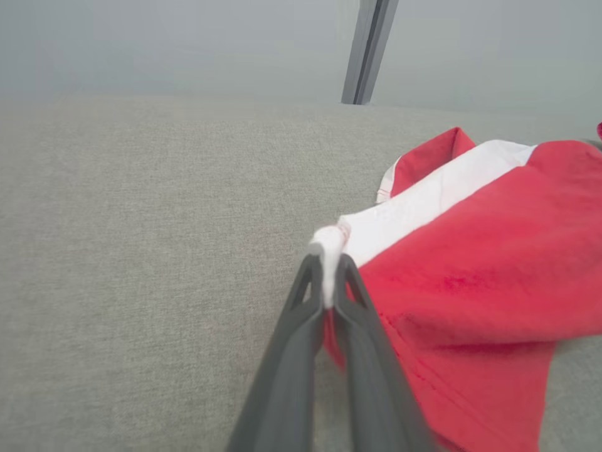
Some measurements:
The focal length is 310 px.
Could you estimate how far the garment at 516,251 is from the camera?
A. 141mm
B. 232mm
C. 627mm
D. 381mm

A

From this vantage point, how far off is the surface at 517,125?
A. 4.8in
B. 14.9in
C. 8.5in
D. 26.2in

B

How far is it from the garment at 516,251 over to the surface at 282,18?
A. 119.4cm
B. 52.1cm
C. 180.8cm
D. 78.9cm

B

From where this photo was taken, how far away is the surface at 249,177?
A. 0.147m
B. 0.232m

B

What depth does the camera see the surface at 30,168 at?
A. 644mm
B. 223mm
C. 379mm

B

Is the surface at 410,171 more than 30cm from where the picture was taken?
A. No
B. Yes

A

